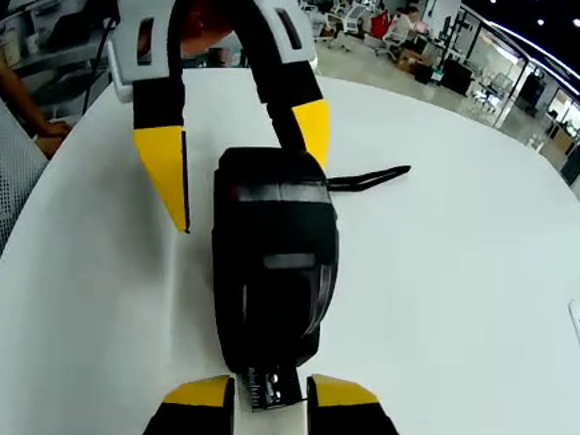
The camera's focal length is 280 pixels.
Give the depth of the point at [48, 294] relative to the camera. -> 0.121 meters
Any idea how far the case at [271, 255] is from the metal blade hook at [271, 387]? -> 0.063 meters
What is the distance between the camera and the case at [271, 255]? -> 0.088 meters
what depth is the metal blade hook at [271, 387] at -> 0.106 meters
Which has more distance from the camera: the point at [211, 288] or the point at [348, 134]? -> The point at [348, 134]
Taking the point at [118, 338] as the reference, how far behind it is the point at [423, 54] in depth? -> 3.217 meters
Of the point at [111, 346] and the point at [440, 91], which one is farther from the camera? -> The point at [440, 91]
